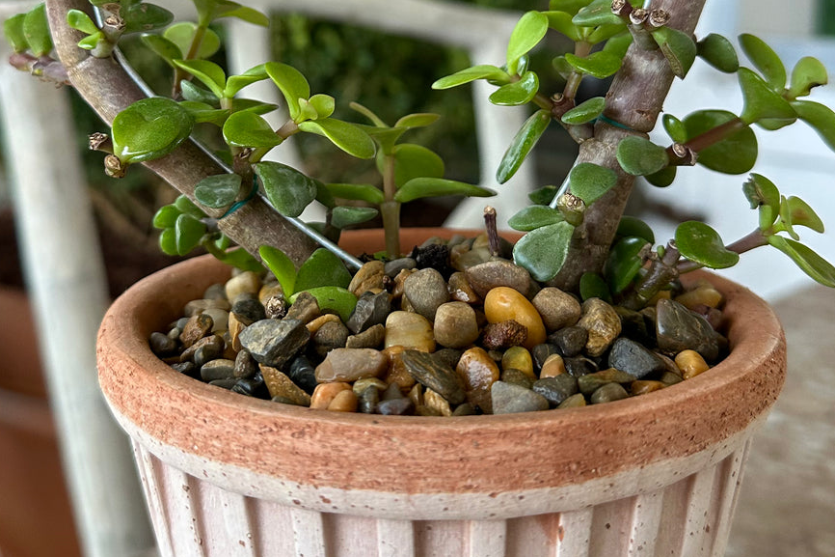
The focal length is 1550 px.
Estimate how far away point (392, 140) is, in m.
0.400
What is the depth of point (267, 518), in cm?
32.7
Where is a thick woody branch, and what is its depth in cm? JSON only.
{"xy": [648, 67], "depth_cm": 37.2}
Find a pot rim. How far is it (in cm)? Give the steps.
Location: (417, 438)
Edge pixels: (106, 397), (754, 420)
Size in the image = √((754 - 106)² + (420 - 397)²) = 648 px
Real size ≈ 13.2 cm
Distance from the camera = focal length · real size / size in the image = 1550 · 13.2 / 648 = 31.6 cm
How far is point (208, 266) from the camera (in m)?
0.410
